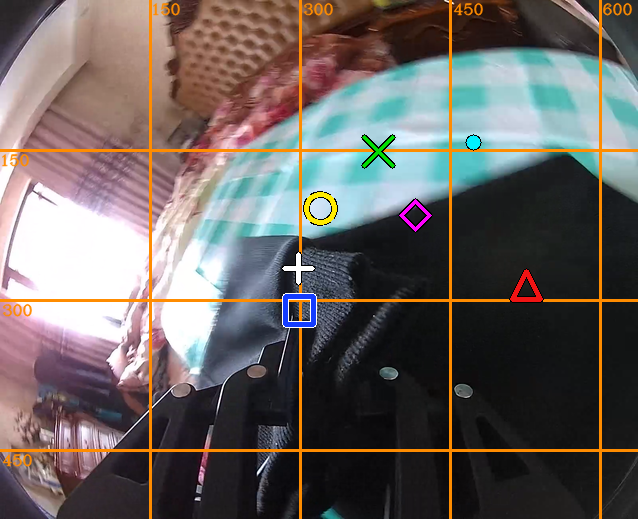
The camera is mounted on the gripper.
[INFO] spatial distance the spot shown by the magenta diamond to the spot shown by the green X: 14.1 centimeters
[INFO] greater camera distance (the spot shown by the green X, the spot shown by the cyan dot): the spot shown by the green X
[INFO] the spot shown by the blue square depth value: 12.5 centimeters
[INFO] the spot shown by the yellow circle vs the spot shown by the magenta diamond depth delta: 12.9 centimeters
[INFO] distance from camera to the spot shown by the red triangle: 11.0 centimeters
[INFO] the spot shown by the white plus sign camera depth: 13.4 centimeters
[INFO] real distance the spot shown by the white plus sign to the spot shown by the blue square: 2.3 centimeters
